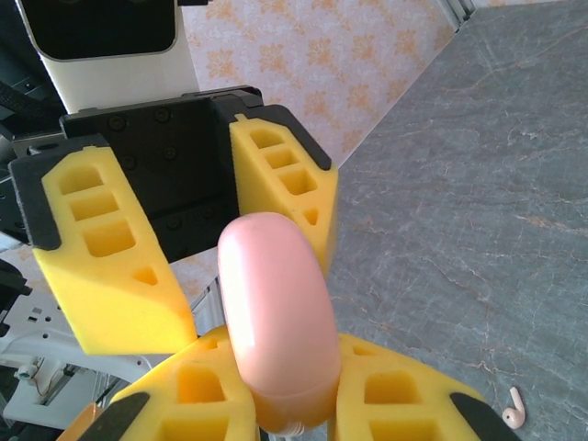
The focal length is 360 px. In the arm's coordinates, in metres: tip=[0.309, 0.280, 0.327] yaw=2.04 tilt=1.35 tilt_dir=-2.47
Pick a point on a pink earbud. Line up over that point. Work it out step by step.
Pink earbud: pixel (517, 411)
Where the gripper would land: below the picture
Error right in the picture ≈ -0.023 m
Error up in the picture ≈ 0.065 m
Picture right, in the arm's axes = (cos(yaw), sin(yaw)) = (cos(2.04), sin(2.04)) = (-0.452, 0.892)
Picture up, in the arm's axes = (-sin(yaw), cos(yaw)) = (-0.892, -0.452)
Move = error right · picture right + error up · picture up = -0.023 · (-0.452, 0.892) + 0.065 · (-0.892, -0.452) = (-0.048, -0.050) m
New position = tip + move = (0.309, 0.280) + (-0.048, -0.050) = (0.261, 0.230) m
Length of the move = √((-0.048)² + (-0.050)²) = 0.069 m
Lined up already (within 0.02 m)? 0.069 ≥ 0.02, so no
